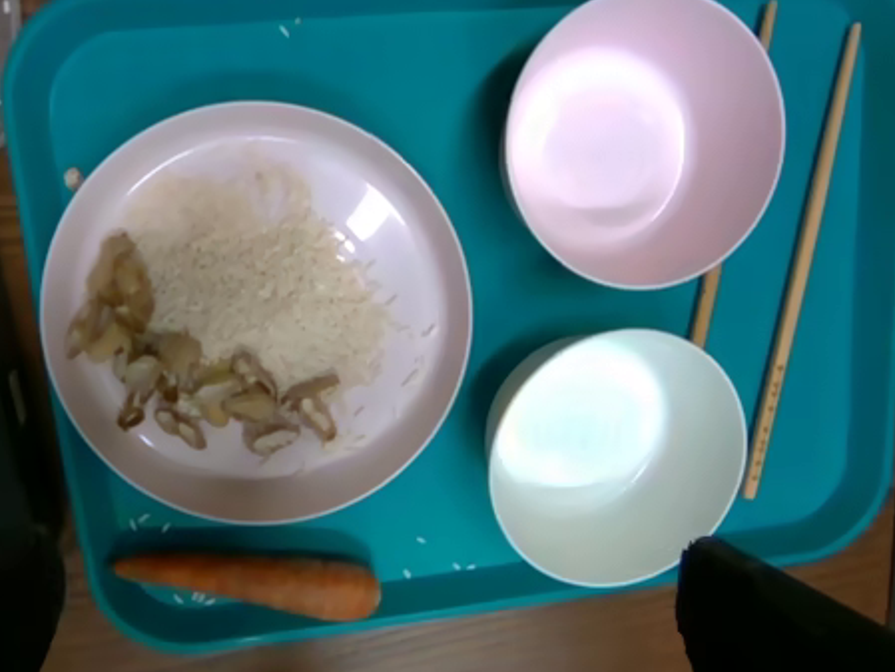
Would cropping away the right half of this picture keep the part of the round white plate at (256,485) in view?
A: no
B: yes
B: yes
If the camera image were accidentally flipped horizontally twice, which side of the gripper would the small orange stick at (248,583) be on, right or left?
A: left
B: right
A: left
